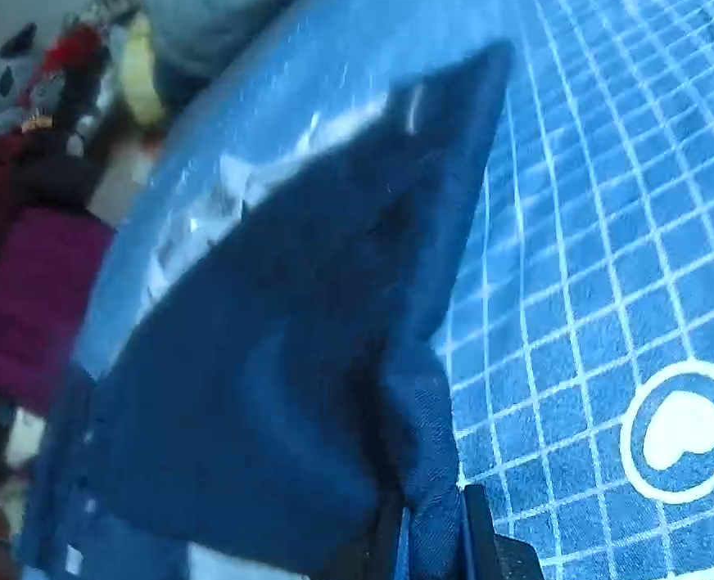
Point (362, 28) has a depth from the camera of 0.38 meters.
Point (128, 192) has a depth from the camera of 1.28 meters.
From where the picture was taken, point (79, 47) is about 1.36 meters away.
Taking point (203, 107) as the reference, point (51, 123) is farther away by 0.34 meters.
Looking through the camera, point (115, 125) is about 1.29 meters away.
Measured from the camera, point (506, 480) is 0.14 meters away.
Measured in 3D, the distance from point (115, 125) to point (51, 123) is 0.23 meters.
